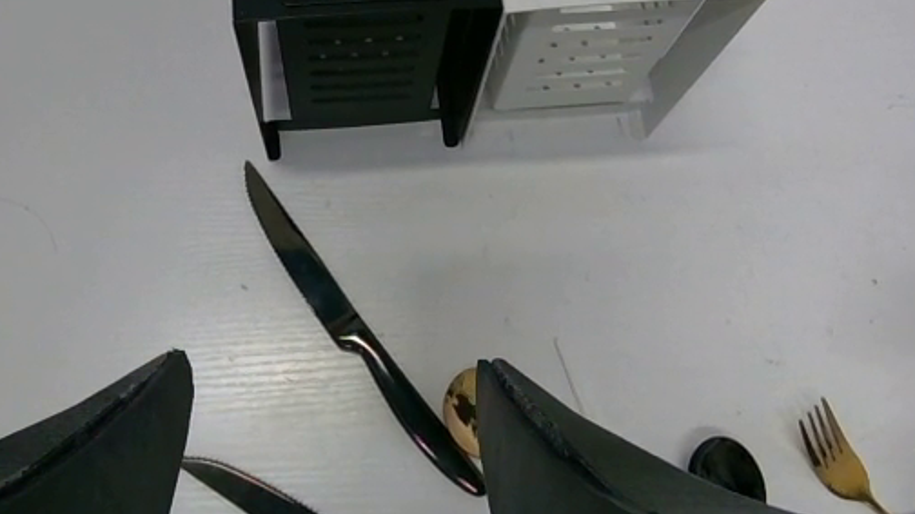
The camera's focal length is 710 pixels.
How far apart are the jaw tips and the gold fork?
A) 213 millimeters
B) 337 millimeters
B
